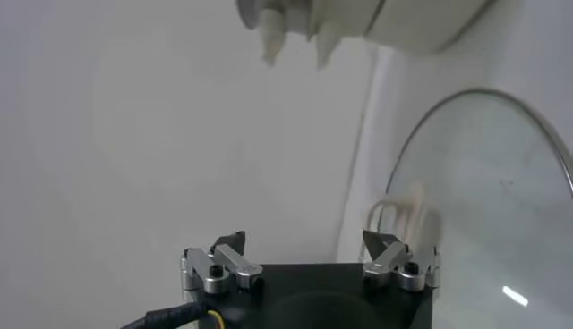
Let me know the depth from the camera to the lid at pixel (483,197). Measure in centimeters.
21.2 cm
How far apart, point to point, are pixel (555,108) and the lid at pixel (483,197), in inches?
2.9 in
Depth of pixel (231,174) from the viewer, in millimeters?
681 mm
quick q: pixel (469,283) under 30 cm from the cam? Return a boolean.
true
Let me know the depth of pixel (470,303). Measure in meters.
0.206 m
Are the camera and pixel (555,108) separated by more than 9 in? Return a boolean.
false
